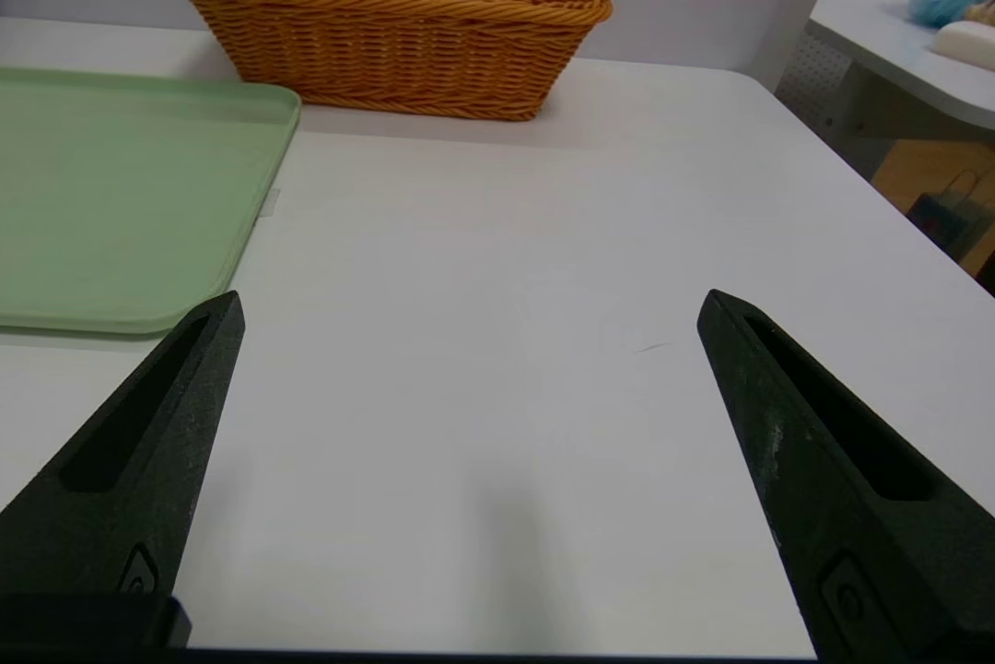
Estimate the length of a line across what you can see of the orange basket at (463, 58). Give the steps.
Actual size ~ 23.8 cm
Edges: (231, 60), (567, 60)
Apparent size = 567 - 231 = 336 px
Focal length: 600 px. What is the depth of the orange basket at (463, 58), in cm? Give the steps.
Depth = focal length * actual size / apparent size = 600 * 23.8 / 336 = 42.5 cm
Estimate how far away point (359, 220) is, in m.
0.33
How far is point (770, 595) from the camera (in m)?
0.19
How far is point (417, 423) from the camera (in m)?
0.23
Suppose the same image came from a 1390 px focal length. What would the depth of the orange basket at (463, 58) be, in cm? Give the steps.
Depth = focal length * actual size / apparent size = 1390 * 23.8 / 336 = 98.5 cm
